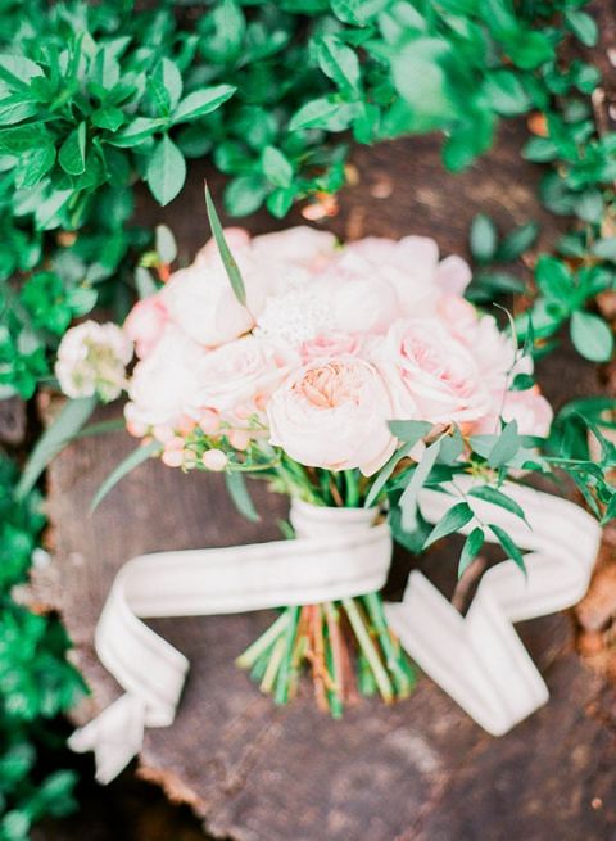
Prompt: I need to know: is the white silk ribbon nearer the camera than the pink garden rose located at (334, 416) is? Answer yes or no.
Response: No

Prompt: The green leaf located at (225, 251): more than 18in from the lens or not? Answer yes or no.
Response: Yes

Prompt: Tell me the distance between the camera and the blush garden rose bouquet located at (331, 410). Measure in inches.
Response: 27.8in

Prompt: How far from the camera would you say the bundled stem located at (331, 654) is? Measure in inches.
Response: 34.8in

